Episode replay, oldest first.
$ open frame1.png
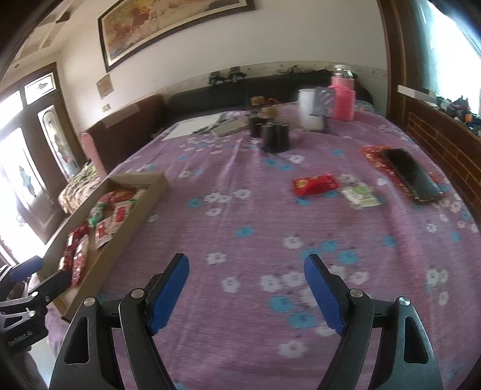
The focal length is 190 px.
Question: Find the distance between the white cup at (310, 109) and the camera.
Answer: approx. 40 cm

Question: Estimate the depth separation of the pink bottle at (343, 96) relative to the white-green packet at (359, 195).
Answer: approx. 19 cm

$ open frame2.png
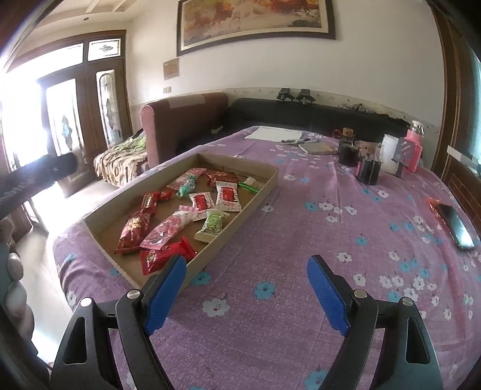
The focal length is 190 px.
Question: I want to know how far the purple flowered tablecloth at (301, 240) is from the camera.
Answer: approx. 24 cm

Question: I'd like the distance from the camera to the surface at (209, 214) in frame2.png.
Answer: approx. 25 cm

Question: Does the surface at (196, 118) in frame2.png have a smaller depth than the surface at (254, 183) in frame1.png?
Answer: no

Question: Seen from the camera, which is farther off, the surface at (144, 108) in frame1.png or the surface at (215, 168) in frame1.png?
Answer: the surface at (144, 108) in frame1.png

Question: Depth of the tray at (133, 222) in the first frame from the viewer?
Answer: approx. 25 cm

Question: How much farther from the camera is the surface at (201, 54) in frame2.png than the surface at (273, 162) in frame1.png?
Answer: 132 cm

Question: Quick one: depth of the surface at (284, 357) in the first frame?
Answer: approx. 11 cm

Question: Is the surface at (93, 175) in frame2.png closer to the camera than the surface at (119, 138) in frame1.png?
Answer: no

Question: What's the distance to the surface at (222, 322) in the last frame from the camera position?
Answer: approx. 15 cm

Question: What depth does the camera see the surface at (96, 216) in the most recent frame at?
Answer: approx. 23 cm

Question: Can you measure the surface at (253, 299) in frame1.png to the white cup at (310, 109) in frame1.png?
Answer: approx. 44 cm

